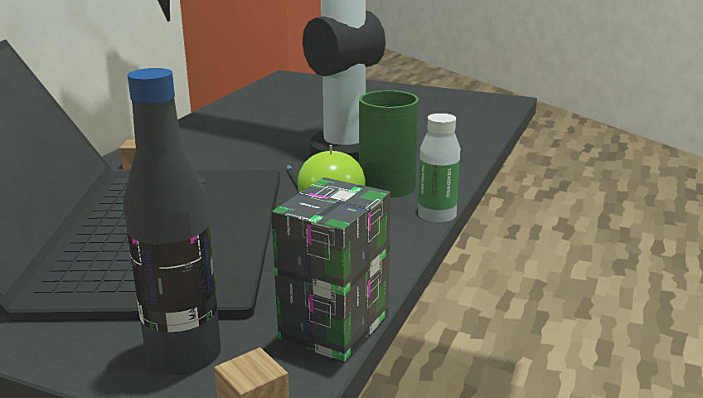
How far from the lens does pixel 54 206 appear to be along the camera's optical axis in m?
0.762

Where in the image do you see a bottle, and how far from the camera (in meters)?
(168,235), 0.512 meters

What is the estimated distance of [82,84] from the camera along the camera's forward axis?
1.250m

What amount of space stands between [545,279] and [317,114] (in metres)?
1.203

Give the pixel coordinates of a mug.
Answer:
[389, 140]

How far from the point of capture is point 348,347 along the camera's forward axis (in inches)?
22.62

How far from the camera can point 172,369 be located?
55.9 cm

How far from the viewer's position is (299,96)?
4.111 ft

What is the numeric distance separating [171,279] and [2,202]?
266 millimetres

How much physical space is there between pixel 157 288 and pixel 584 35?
3246 mm

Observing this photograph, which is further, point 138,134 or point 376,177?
point 376,177

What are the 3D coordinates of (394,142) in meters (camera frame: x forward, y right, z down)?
(0.834, 0.049, -0.066)

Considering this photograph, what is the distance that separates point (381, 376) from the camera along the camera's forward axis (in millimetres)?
1714

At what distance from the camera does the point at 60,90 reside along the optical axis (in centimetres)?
120.5

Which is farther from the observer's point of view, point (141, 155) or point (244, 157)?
point (244, 157)

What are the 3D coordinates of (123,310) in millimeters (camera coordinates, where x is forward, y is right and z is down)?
(625, -198, 97)

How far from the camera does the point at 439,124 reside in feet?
2.505

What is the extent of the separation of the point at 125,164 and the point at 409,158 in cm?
37.6

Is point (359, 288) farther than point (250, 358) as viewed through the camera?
Yes
